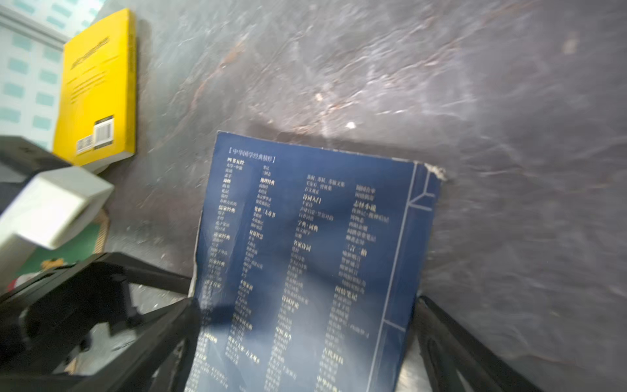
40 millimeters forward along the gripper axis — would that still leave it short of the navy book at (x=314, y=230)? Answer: No
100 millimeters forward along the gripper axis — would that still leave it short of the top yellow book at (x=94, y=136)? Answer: Yes
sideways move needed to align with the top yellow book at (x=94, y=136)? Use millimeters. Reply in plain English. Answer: 289 millimeters left.
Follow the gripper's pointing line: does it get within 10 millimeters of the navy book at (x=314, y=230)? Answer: No
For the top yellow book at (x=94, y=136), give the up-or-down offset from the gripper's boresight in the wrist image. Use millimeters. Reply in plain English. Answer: I'd say 16 millimeters up.
